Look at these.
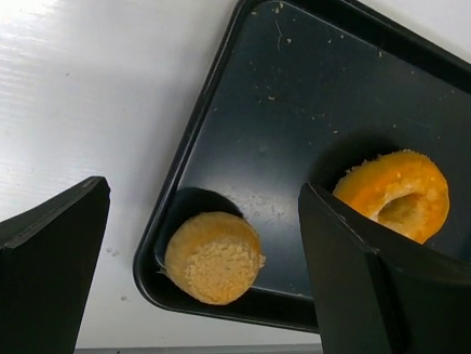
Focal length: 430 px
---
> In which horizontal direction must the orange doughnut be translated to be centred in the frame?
left
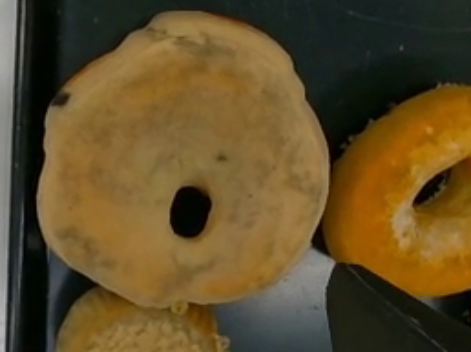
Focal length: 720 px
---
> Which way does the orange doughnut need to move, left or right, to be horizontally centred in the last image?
left
